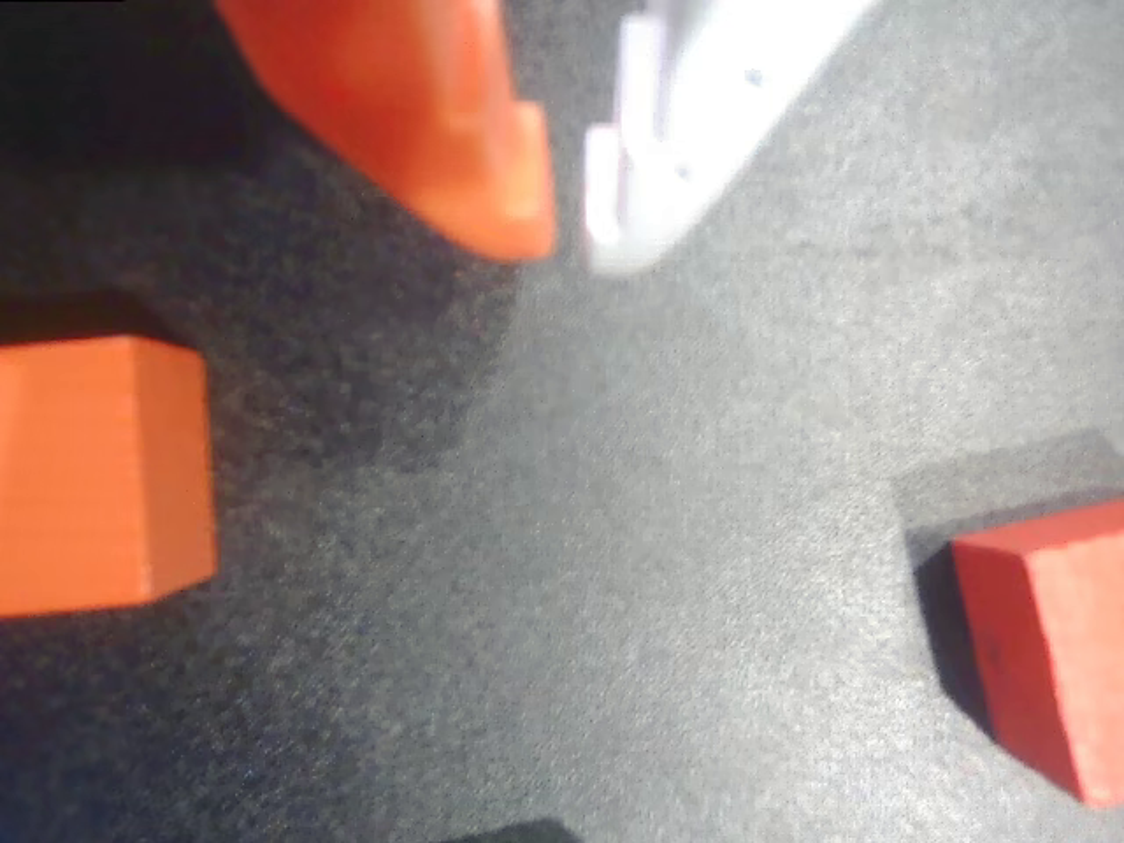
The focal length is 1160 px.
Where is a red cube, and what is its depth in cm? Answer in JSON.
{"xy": [1056, 650], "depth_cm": 12.6}
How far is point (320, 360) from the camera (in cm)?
15.5
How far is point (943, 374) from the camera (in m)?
0.156
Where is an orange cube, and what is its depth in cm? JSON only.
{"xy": [95, 475], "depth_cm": 12.6}
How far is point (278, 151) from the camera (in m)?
0.157
